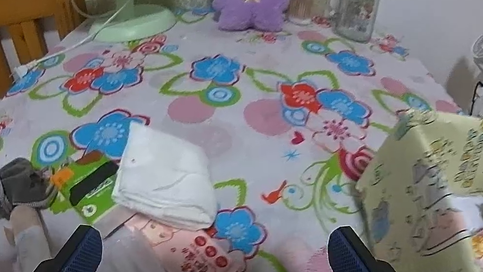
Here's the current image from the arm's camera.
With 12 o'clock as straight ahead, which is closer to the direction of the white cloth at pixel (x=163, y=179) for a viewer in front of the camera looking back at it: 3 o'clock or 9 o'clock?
3 o'clock.
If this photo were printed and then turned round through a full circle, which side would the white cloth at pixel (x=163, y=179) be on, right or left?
Left.
